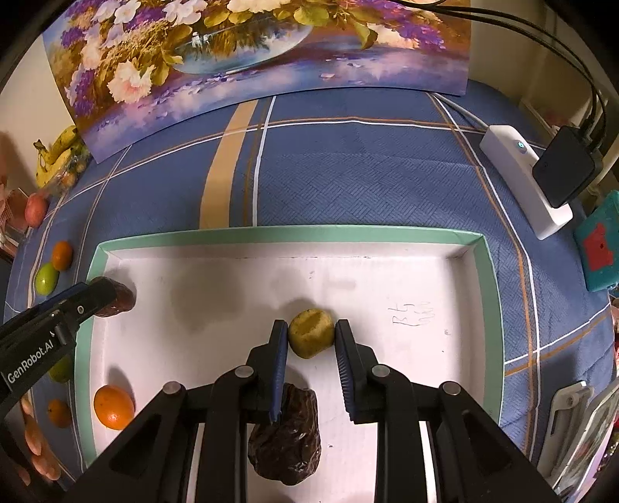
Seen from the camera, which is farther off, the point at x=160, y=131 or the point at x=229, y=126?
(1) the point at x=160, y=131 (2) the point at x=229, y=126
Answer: 1
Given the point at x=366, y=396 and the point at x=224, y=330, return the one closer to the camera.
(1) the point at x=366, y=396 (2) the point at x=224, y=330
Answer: 1
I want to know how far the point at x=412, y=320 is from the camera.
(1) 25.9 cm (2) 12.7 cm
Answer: 2
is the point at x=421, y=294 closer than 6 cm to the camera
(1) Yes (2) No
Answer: 2
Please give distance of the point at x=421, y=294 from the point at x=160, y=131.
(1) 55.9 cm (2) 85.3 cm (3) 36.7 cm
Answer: 3
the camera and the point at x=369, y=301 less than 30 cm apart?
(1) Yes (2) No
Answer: 1
